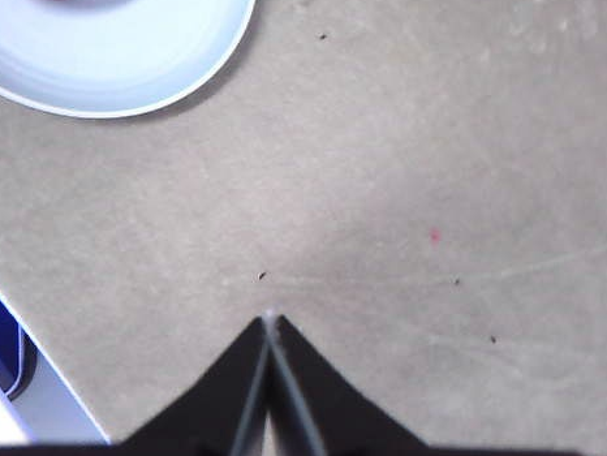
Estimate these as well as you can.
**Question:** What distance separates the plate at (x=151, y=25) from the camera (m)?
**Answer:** 0.350 m.

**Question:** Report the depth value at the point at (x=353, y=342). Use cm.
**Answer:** 40.1 cm.

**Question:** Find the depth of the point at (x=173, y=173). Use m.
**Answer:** 0.356 m.

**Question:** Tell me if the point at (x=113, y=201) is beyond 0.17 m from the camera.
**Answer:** Yep.

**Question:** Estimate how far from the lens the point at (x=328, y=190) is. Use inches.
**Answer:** 15.6 in.

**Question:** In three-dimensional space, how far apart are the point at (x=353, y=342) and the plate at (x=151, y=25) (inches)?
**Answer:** 9.5 in.

